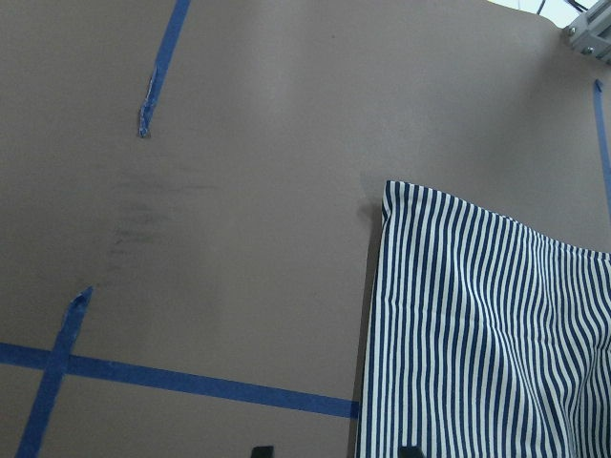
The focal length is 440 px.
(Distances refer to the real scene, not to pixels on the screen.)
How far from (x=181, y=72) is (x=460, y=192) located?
0.230 meters

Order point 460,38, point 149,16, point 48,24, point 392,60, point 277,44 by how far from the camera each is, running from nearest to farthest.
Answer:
1. point 48,24
2. point 149,16
3. point 277,44
4. point 392,60
5. point 460,38

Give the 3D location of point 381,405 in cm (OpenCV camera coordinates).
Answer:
(4.7, 10.8, 27.4)

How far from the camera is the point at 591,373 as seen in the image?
32.9 centimetres

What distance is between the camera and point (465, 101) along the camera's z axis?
389 mm

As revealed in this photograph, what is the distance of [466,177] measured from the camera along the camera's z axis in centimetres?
36.1

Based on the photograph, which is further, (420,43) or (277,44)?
(420,43)

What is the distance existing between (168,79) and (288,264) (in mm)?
157

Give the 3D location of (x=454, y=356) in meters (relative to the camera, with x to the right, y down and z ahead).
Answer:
(0.101, 0.085, 0.301)

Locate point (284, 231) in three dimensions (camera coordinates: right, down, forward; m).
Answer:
(-0.015, 0.000, 0.299)

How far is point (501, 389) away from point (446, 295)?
7.1cm

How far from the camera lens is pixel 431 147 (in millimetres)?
361

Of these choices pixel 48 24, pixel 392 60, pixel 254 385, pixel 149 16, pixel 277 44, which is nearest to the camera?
pixel 254 385

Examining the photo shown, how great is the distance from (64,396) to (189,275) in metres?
0.091

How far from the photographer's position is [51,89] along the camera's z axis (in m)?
0.287

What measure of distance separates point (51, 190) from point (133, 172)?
1.89 inches

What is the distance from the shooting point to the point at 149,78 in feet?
1.017

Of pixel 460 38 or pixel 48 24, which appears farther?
pixel 460 38

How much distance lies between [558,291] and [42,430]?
0.357 m

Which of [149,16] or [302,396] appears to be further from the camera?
[149,16]

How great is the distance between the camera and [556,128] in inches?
16.14

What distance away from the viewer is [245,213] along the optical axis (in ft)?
0.971

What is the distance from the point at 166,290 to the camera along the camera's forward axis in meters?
0.265
